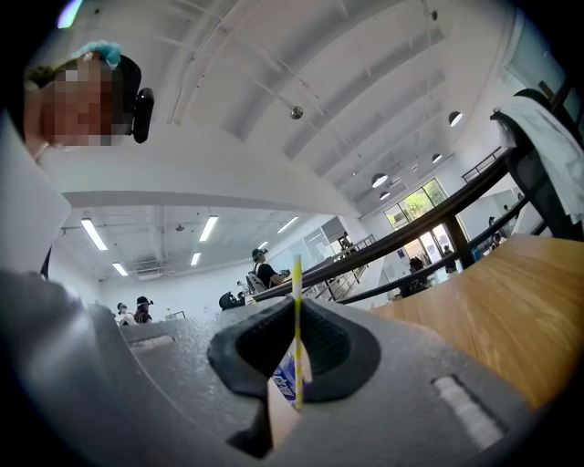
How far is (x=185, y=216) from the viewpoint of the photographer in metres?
3.363

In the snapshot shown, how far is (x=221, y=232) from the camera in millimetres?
4679

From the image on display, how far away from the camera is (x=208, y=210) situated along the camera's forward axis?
3.661m

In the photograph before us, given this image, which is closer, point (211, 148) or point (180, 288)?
point (211, 148)

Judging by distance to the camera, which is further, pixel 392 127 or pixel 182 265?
pixel 182 265

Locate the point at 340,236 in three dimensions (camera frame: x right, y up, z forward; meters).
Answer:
(1.878, -0.222, 5.353)

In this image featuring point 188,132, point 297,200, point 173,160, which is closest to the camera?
point 173,160

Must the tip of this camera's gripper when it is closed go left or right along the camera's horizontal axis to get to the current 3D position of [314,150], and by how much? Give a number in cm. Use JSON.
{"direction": "right", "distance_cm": 58.3}

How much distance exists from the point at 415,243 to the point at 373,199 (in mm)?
2882

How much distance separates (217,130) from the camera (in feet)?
6.436

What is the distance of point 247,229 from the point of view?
5.254 m

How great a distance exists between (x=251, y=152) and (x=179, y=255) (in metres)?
5.195

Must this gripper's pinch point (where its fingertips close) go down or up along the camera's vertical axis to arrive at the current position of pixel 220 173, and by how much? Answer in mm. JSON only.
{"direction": "up", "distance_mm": 824}

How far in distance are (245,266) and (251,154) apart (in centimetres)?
539.1

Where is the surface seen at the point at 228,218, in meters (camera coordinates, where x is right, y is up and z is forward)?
(-2.138, 0.417, 4.279)

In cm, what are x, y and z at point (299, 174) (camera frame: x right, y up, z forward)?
(15.7, 148.5, 347.7)

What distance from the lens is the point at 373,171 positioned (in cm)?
494.6

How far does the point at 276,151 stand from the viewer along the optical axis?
10.396 feet

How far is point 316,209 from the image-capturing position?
337.4 centimetres

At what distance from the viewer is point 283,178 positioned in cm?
278.0

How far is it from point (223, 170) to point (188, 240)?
4016 mm

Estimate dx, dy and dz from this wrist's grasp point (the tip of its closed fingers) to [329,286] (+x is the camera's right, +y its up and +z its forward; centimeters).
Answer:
(63.4, -91.7, 215.9)

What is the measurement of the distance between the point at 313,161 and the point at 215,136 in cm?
289.5

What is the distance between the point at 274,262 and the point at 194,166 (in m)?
4.785

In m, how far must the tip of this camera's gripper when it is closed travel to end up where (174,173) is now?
1.821

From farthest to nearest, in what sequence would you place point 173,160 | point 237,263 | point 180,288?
point 237,263 > point 180,288 > point 173,160

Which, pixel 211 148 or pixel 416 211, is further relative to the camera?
pixel 416 211
